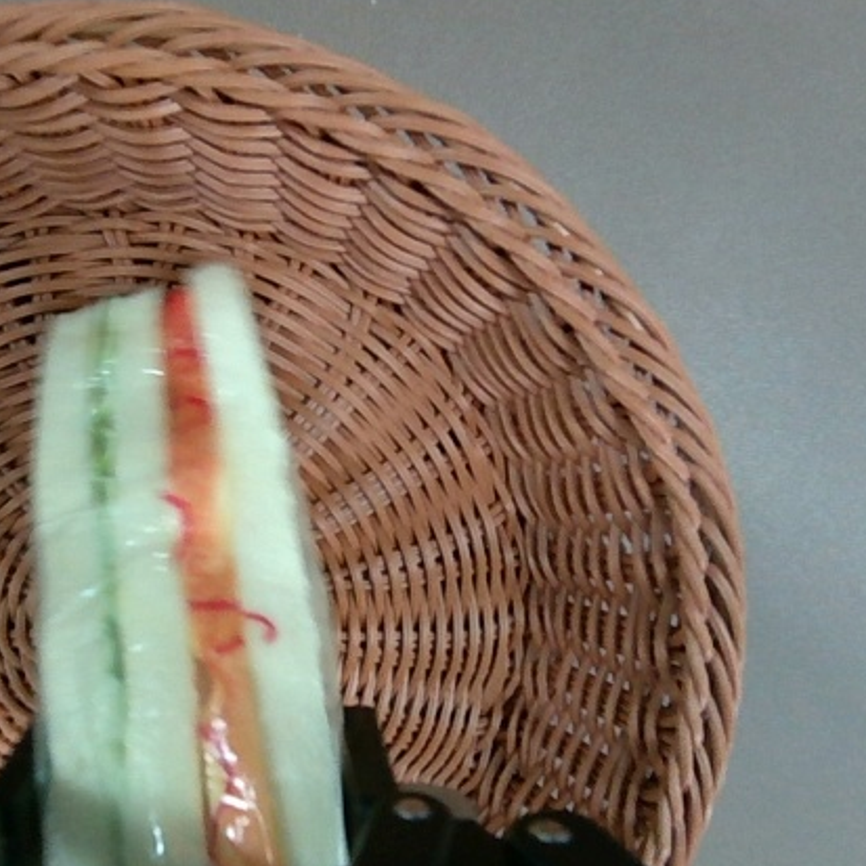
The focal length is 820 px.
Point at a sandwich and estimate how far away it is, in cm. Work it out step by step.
Position in the image: (187, 739)
Endpoints: (41, 601), (324, 588)
Apparent size = √((324 − 41)² + (601 − 588)²) = 283 px
Real size ≈ 5.2 cm
Depth = focal length × real size / apparent size = 820 × 5.2 / 283 = 15.1 cm
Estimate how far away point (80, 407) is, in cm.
16.5
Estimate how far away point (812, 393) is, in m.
0.23
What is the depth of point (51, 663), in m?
0.14
